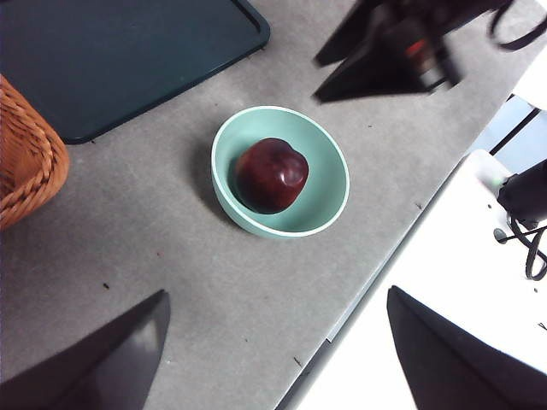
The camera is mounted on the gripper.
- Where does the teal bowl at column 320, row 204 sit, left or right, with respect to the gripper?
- right
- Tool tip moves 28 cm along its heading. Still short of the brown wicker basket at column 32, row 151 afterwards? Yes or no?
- no
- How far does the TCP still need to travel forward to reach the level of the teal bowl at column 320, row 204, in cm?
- 21.8 cm
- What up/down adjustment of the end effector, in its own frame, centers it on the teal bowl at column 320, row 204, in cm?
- 4.9 cm down
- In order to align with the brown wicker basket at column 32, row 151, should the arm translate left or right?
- left
